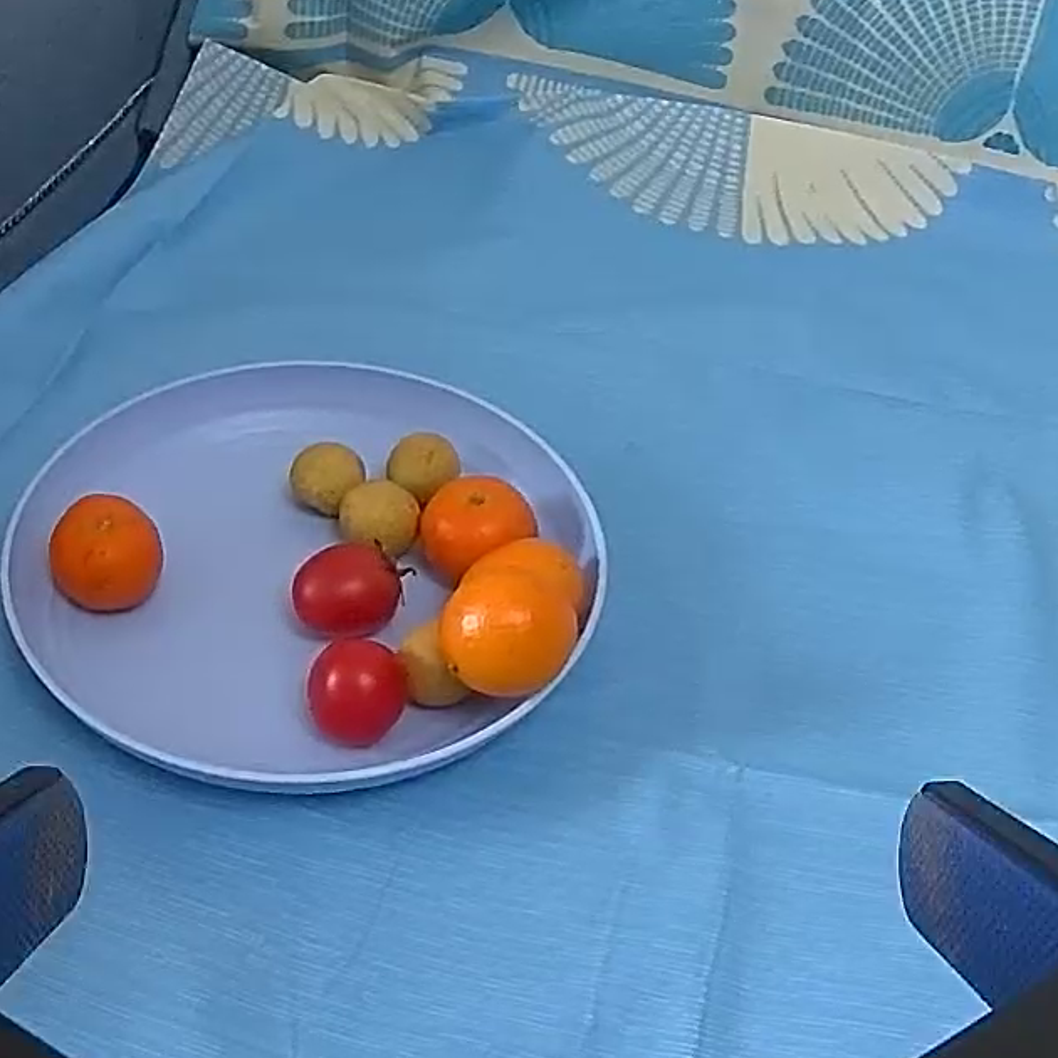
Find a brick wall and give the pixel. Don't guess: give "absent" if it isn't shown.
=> absent
Give the pixel coordinates of a tomato. Don't guess: give "absent" if it isn't shown.
=> (358, 692)
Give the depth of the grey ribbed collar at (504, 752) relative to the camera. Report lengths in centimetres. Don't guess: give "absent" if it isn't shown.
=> absent
Do you have the larger orange in sight? Yes or no?
=> yes
Point to a pale blue plate, then give the depth in centimetres. Don't guess: give "absent" if it isn't shown.
=> (190, 709), 36.8 centimetres
